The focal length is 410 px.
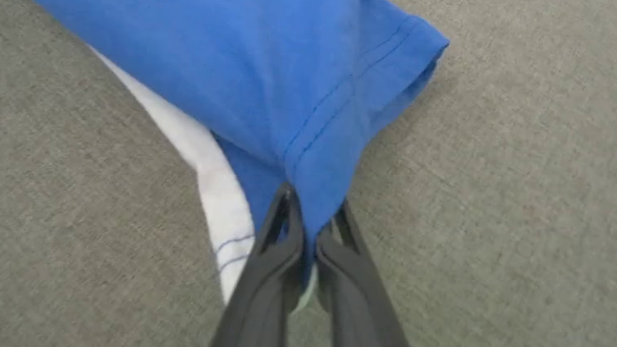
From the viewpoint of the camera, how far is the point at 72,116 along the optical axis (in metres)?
0.157

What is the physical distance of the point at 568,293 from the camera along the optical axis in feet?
0.492

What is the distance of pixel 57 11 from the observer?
0.545 ft

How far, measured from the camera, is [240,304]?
0.068 metres

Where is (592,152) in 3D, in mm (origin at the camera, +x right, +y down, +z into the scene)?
(128, -9, 181)

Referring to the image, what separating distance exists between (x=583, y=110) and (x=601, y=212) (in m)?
0.055

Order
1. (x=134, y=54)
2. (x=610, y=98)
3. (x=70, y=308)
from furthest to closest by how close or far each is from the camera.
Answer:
1. (x=610, y=98)
2. (x=134, y=54)
3. (x=70, y=308)

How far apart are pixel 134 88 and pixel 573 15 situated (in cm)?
24.7

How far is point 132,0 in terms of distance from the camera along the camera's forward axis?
16.7cm

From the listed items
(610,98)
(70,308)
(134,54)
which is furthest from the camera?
(610,98)

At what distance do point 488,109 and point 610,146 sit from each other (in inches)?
2.40

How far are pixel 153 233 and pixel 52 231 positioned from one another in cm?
3.4

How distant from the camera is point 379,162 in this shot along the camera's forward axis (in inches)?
6.42

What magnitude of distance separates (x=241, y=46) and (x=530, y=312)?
14.6 centimetres

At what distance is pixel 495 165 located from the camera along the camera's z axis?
6.67 inches

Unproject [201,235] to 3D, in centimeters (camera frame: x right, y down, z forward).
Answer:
(-3.8, 2.2, 14.5)

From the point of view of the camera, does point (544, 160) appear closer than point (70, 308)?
No

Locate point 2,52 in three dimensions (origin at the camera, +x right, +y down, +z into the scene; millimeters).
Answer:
(-129, -51, 165)

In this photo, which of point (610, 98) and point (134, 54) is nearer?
point (134, 54)

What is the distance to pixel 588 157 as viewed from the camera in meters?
0.179

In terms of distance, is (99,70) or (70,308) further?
(99,70)

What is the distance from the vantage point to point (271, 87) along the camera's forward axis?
14.8 centimetres

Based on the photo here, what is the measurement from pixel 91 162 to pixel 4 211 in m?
0.033
